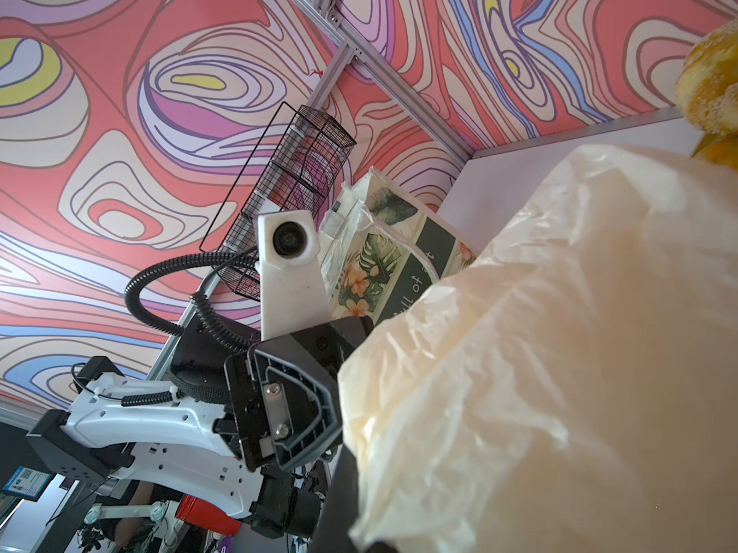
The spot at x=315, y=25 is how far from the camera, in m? 0.680
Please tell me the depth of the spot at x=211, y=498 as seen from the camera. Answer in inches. 17.0
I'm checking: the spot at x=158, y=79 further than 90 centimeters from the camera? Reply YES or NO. NO
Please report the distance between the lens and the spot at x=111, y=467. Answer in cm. 35.1
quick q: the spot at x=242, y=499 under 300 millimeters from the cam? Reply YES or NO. NO
